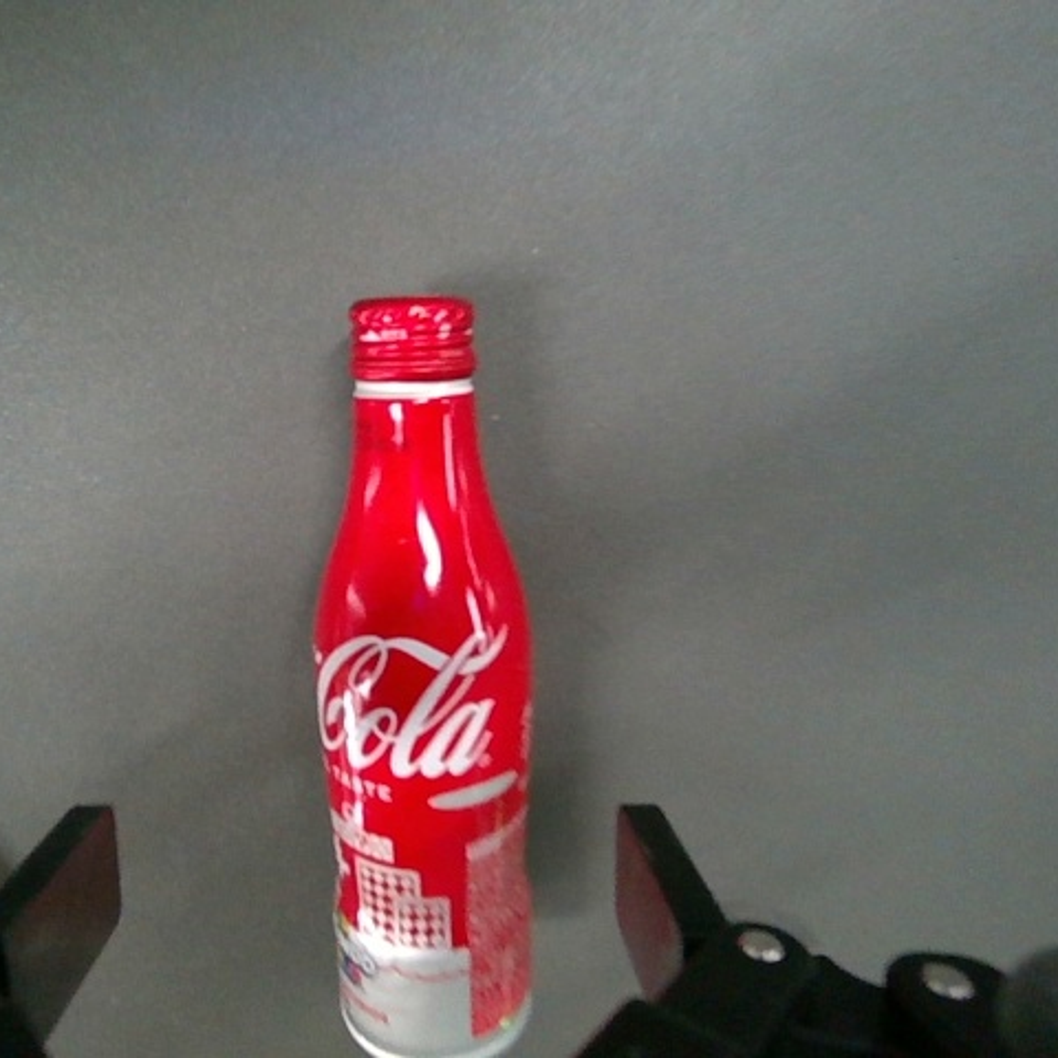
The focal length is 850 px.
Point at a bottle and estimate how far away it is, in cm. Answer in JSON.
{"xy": [424, 660], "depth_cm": 17.9}
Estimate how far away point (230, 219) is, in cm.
20.8
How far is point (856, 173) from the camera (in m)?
0.20
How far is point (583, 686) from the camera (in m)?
0.24
